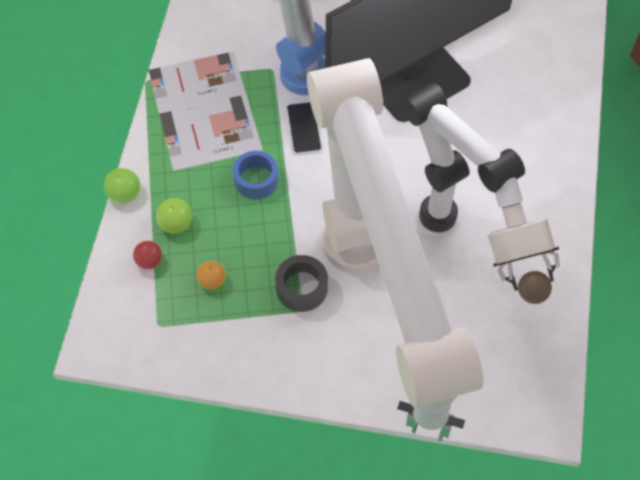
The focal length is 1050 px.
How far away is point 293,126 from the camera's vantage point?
2432mm

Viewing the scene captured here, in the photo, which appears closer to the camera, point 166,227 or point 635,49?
point 166,227

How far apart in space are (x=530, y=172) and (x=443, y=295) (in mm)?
377

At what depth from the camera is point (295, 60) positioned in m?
2.376

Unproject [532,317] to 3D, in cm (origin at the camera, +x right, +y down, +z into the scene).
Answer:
(45.0, 16.4, 221.2)

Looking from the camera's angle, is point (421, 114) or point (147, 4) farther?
point (147, 4)

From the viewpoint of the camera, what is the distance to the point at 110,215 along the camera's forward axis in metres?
2.328

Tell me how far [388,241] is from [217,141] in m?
0.727

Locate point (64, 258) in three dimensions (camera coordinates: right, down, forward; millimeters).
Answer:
(-813, 59, 3328)

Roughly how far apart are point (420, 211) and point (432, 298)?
0.533 metres

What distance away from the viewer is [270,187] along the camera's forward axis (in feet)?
7.632

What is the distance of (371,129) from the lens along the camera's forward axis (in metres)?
1.915

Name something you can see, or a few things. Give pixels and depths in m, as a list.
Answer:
- phone [303, 129]: 2.428 m

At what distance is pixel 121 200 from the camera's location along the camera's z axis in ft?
7.548

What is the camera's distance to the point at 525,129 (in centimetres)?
243.9

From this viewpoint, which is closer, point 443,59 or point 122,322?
point 122,322

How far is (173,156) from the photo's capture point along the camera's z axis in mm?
2400

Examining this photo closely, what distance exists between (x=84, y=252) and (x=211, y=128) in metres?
1.073
